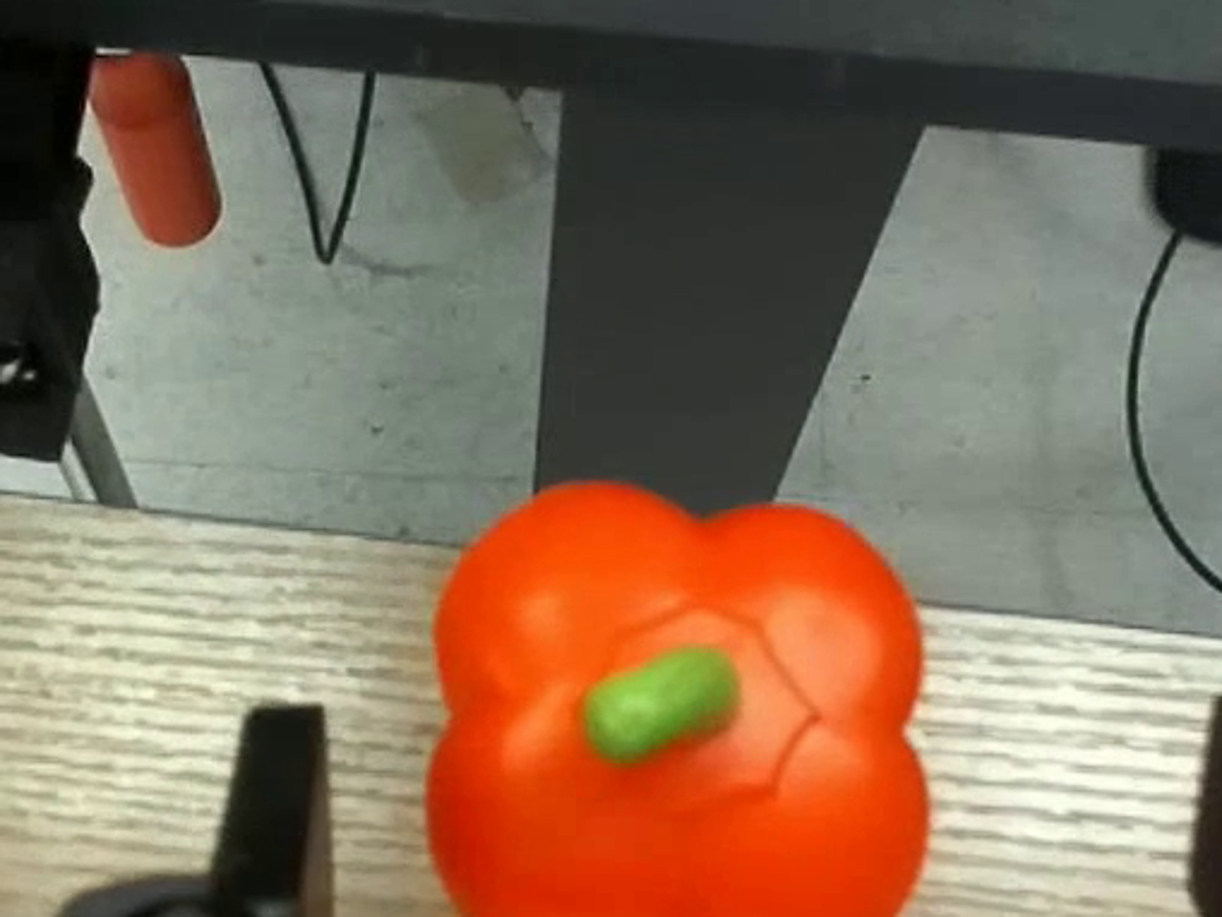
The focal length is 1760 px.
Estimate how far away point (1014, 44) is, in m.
0.242
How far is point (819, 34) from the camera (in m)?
0.243
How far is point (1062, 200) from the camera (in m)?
1.018
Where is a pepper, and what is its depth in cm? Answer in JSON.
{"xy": [680, 793], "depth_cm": 15.3}
